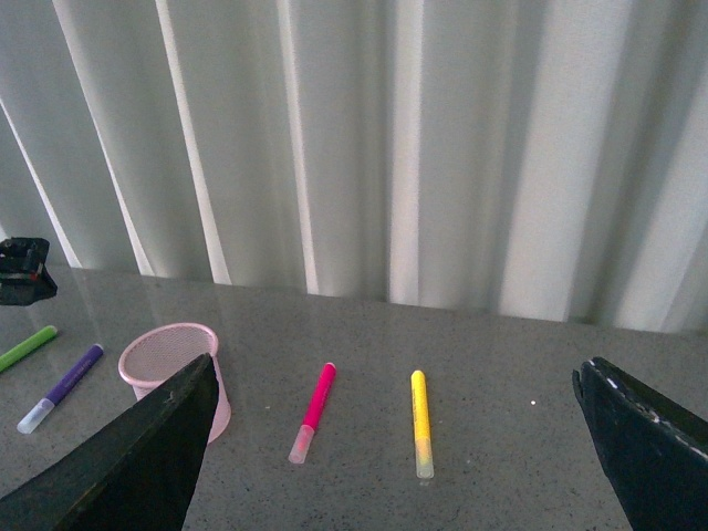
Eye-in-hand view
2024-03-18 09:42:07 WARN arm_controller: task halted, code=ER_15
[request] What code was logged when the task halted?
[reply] ER_15
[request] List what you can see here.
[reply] Green, purple, pink and yellow markers, a pink cup, a pale curtain, a dark grey tabletop, black gripper fingers and a black device at the left edge.
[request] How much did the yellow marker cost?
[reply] The photo doesn't show what it cost, so I can't tell.
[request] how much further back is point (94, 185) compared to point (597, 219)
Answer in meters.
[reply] Approx. 0.166 metres.
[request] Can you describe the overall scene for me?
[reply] Several colored markers and a pink mesh-patterned cup sit on a dark grey speckled surface, with a pale pleated curtain hanging behind. Black gripper fingers reach in from the lower left and lower right, and another black device is partly visible at the left edge.
